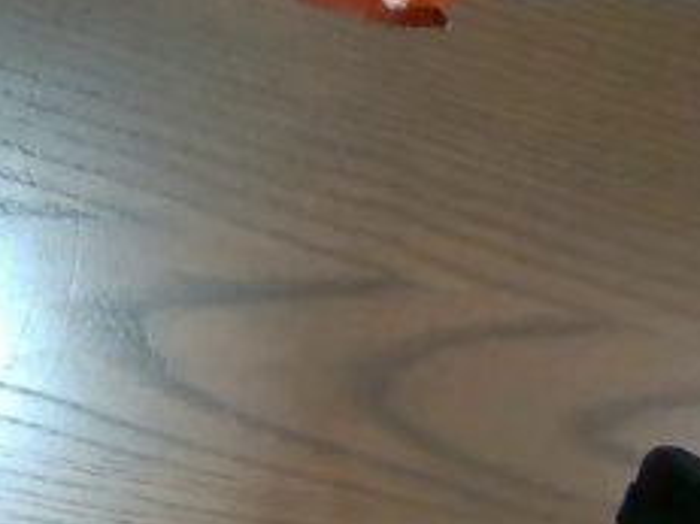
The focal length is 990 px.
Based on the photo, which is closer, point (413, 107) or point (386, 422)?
point (413, 107)

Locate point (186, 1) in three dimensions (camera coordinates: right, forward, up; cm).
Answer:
(-4.9, 28.9, 7.8)

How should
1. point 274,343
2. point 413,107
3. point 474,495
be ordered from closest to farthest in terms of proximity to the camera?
point 413,107
point 274,343
point 474,495

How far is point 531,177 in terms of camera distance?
0.355 meters

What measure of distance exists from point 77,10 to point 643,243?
22.0cm

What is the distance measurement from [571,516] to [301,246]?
180mm

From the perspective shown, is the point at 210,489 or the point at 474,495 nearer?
the point at 210,489

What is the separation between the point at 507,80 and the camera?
13.16 inches

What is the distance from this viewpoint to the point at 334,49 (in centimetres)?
31.1

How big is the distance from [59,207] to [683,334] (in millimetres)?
242

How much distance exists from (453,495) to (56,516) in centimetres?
15.7

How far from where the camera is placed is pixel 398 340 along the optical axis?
1.228 feet

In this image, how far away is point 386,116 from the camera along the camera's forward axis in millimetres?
328

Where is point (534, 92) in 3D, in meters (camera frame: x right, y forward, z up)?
(0.059, 0.339, 0.057)

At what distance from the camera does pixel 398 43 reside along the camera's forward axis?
0.316 meters

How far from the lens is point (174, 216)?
32.3cm

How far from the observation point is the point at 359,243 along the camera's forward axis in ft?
1.145

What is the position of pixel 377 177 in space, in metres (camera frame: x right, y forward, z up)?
(0.008, 0.338, 0.029)

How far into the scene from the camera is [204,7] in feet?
0.956

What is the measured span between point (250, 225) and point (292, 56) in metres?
0.060

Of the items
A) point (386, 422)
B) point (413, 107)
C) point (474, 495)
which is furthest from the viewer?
point (474, 495)

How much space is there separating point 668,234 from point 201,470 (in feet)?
0.626
